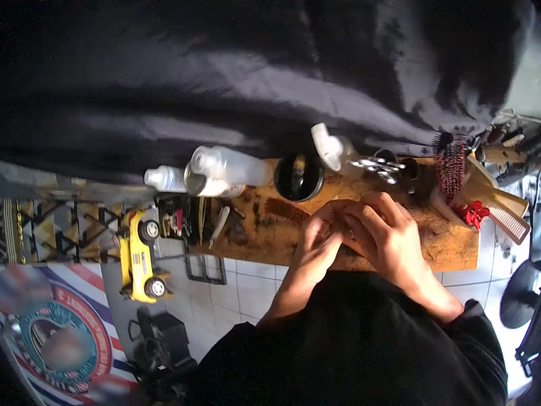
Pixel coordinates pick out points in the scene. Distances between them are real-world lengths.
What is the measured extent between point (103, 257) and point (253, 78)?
2715 mm

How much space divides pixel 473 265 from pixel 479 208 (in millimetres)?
164

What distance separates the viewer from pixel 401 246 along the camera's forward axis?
19.2 cm

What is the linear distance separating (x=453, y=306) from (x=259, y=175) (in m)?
0.478

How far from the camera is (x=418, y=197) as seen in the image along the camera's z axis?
31.0 cm

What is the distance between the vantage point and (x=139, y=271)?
47.35 inches

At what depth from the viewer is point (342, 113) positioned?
0.219 metres

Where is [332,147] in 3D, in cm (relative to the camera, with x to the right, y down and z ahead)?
(7.5, -6.8, 23.9)

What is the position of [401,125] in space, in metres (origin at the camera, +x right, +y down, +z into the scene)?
(0.176, -0.109, 0.227)

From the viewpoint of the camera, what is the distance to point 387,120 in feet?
0.738

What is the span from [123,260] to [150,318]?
1642 millimetres

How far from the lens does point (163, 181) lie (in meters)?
0.474

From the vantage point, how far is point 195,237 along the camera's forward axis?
0.610 meters

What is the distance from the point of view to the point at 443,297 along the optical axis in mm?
202

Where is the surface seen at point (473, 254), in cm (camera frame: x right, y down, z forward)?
(38.3, 9.6, 24.1)

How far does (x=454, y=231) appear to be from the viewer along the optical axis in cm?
26.8

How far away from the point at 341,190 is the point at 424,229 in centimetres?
18.4
